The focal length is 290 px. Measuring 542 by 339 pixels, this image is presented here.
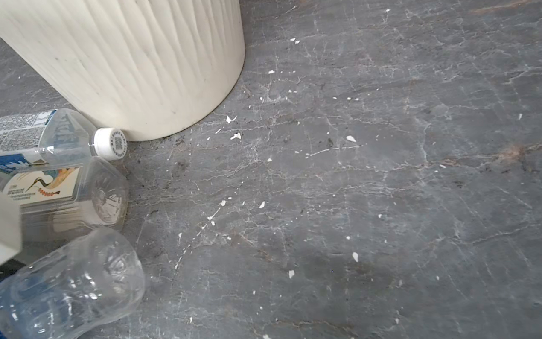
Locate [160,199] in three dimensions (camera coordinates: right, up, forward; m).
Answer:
(-0.111, -0.028, 0.272)

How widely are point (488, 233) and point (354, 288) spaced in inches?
4.05

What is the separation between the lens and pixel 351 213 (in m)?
0.24

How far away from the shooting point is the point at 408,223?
0.24 meters

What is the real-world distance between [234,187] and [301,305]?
0.11 m

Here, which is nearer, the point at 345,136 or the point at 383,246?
the point at 383,246

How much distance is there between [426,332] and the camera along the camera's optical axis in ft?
0.65

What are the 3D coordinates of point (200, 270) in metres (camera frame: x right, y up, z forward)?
(-0.061, -0.080, 0.233)

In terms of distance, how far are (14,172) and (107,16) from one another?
0.18 metres

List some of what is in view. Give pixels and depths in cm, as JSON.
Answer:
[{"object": "bird-label bottle", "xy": [64, 196], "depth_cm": 21.2}, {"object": "floor", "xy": [418, 156], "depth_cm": 26.5}, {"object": "white-capped bottle", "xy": [37, 136], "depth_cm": 24.5}, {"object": "bin", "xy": [108, 23], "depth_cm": 19.9}]

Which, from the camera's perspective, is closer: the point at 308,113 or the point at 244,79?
the point at 308,113

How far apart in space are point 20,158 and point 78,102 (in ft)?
0.24

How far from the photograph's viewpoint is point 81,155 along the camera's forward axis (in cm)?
25.8

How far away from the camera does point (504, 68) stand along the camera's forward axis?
0.30m

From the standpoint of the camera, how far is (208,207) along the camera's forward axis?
26.2 centimetres

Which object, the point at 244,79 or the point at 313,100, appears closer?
the point at 313,100

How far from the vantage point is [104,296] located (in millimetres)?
173

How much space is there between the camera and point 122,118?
0.28 metres
